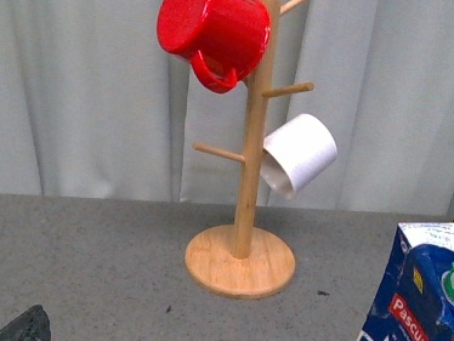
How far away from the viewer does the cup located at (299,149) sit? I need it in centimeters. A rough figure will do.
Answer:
The depth is 49 cm.
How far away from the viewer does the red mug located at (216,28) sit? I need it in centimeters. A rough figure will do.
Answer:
The depth is 37 cm.
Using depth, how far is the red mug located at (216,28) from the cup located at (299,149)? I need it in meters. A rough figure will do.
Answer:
Roughly 0.17 m.
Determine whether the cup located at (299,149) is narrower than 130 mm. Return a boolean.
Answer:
true
